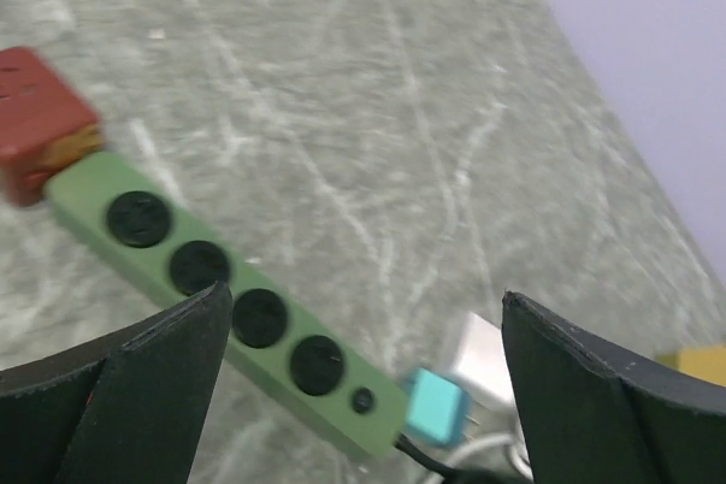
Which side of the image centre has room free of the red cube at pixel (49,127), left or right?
right
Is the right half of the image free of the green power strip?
yes
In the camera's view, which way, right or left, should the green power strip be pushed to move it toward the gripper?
right
